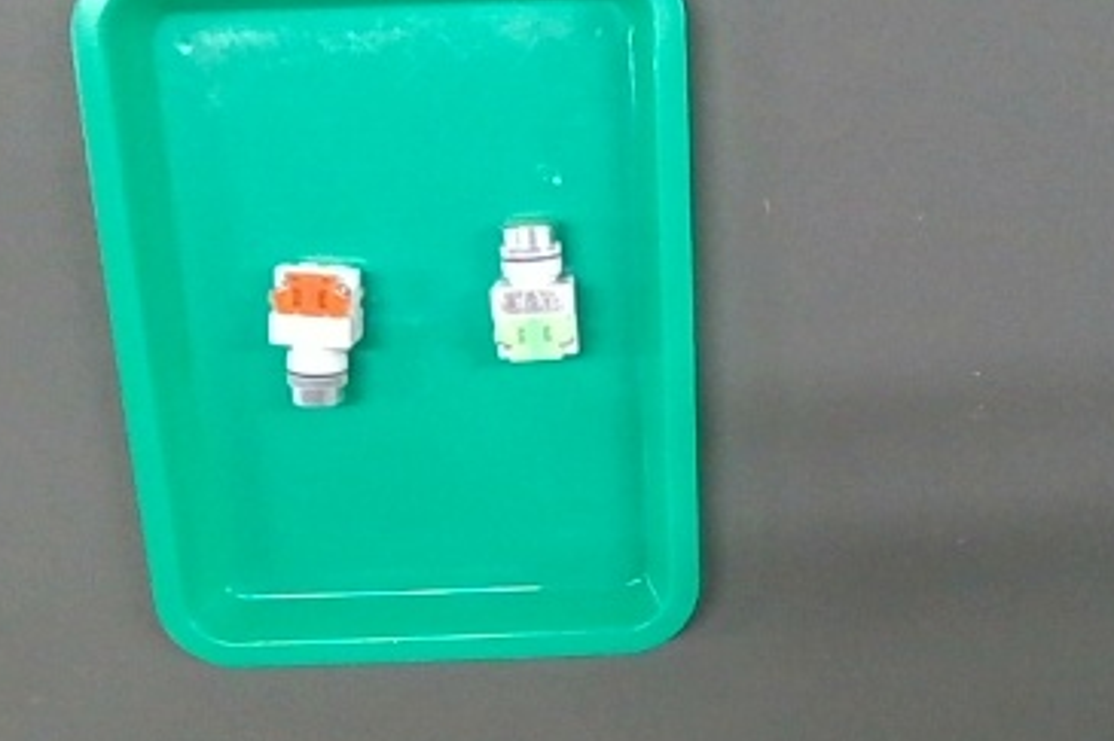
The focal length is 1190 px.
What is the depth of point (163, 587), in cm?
57.0
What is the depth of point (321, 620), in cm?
58.7
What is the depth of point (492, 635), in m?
0.578
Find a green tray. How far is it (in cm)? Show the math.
Position in the image: (361, 105)
Edges: (111, 312), (690, 292)
Size in pixels = sqrt((690 - 111)**2 + (312 - 292)**2) = 579 px
Physical size ~ 26.3 cm
Depth = focal length * physical size / size in pixels = 1190 * 26.3 / 579 = 54.1 cm
